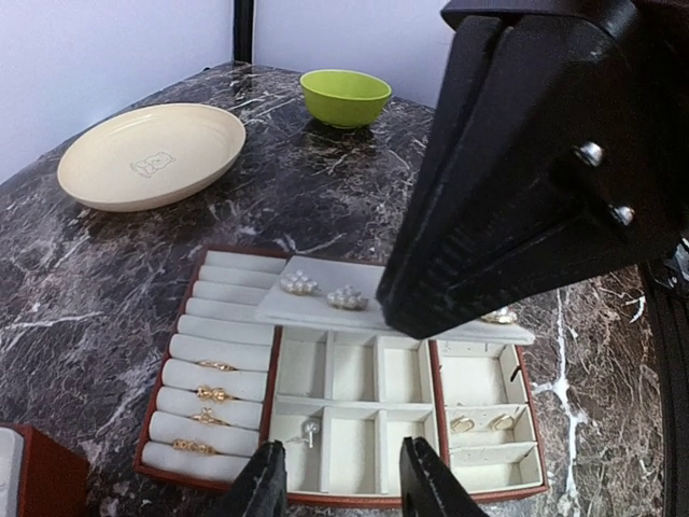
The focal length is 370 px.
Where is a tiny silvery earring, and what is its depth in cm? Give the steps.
Position in the image: (297, 284)
Opposite edges: (280, 283), (317, 283)
Apparent size = 317 - 280 = 37 px
Actual size ~ 1.3 cm
Distance from the camera = focal length * actual size / apparent size = 370 * 1.3 / 37 = 13.0 cm
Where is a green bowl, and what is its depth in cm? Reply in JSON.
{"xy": [346, 99], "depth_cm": 38.3}
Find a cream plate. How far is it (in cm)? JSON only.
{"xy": [152, 156], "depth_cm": 35.0}
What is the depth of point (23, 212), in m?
0.279
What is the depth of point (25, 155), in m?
0.350
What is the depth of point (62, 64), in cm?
34.7
